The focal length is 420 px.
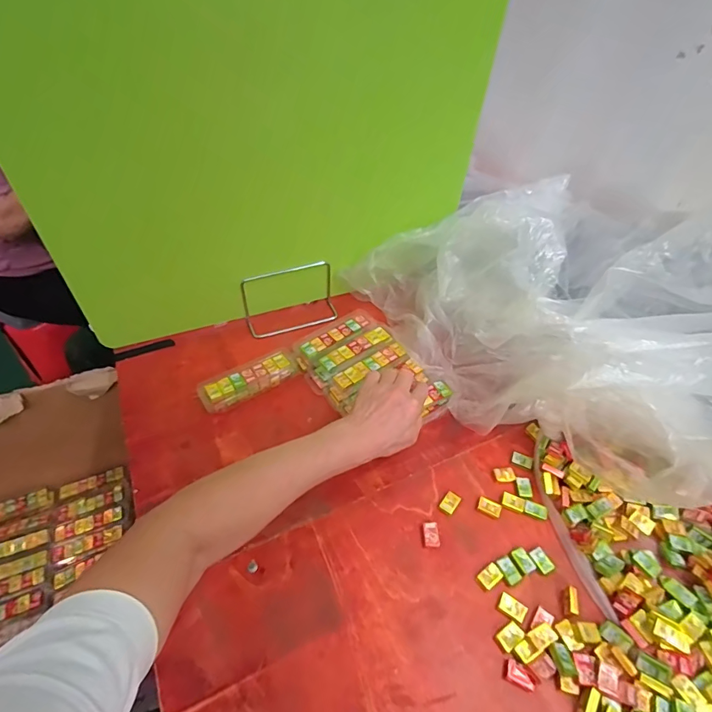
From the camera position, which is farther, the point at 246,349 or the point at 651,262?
the point at 246,349

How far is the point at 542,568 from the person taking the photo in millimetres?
460

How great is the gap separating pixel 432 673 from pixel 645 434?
1.058 feet

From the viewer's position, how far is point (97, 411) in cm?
75.9

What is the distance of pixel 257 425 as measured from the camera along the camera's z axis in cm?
57.8

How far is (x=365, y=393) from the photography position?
50.1cm

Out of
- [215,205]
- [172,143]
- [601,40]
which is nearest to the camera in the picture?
[172,143]

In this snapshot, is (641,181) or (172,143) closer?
(172,143)

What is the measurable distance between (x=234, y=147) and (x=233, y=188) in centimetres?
6.0

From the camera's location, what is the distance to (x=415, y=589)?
0.446 metres

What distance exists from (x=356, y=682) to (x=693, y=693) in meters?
0.305

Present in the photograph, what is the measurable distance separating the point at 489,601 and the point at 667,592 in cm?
19.1

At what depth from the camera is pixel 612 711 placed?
37.4 cm

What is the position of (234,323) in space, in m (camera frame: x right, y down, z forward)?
(-0.204, -0.055, 0.696)

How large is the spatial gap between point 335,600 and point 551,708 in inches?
8.54

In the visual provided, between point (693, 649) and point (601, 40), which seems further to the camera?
point (601, 40)

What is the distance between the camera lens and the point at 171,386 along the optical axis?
61.6 cm

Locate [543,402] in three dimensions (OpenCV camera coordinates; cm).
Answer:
(22.7, 5.6, 51.5)

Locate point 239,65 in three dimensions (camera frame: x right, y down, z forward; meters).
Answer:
(-0.147, -0.366, 0.525)

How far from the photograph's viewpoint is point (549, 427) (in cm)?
53.0

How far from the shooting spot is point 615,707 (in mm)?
382

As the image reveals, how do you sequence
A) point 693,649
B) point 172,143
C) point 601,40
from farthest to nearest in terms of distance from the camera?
point 601,40, point 172,143, point 693,649

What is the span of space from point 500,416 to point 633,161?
582 mm
